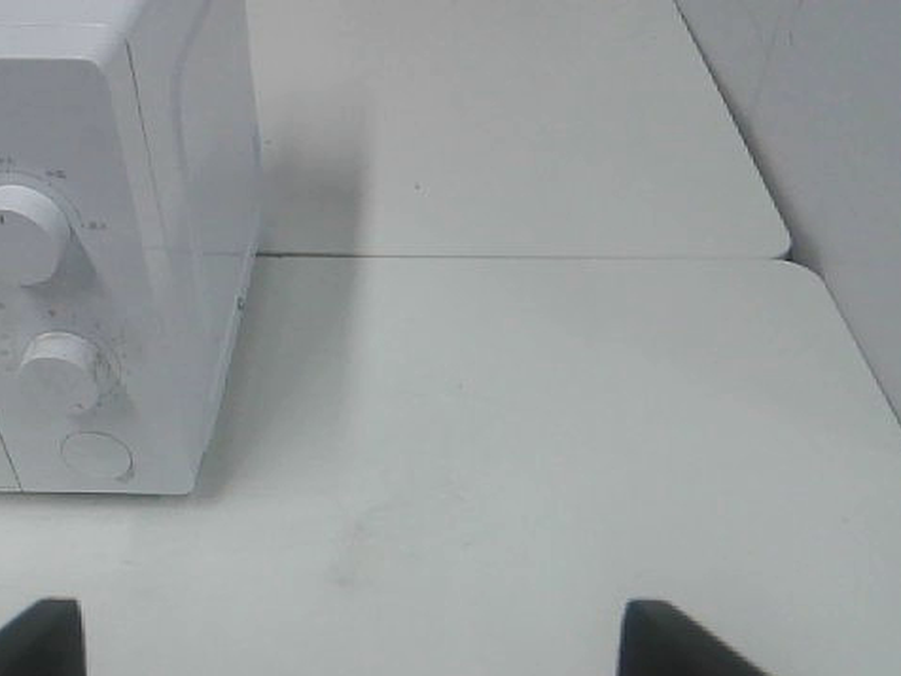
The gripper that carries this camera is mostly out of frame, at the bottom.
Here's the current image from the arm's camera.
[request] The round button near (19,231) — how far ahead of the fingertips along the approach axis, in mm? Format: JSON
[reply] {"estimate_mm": 274}
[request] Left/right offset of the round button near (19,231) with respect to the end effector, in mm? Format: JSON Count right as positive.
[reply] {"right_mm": -125}
